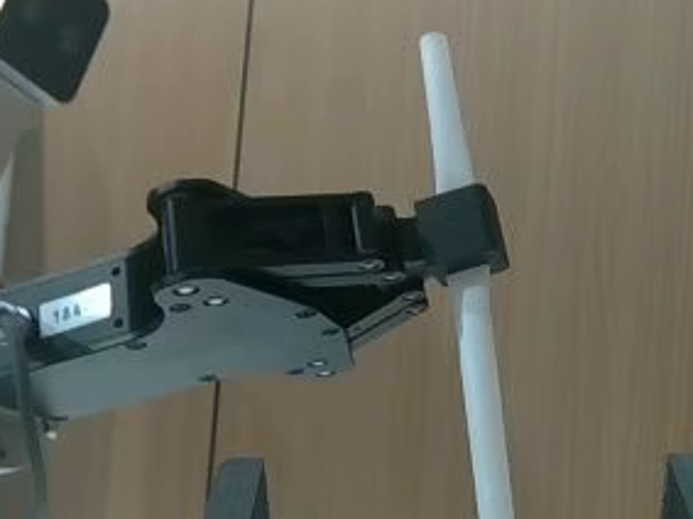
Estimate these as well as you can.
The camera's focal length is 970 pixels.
Q: If I'm looking through this camera, how far away is pixel x=282, y=297?
A: 11.1 in
Q: If I'm looking through this camera, how far away is pixel x=397, y=67?
A: 27.0 in
Q: If I'm looking through this camera, how far away is pixel x=508, y=157?
A: 24.2 in
Q: If I'm looking through this camera, how far away is pixel x=226, y=211?
A: 10.7 in
Q: If I'm looking through this camera, how far away is pixel x=637, y=466?
A: 21.1 in
Q: If I'm looking through this camera, how far away is pixel x=118, y=177?
A: 35.8 in
Q: What is the distance between the camera and pixel x=395, y=99?
A: 26.9 in
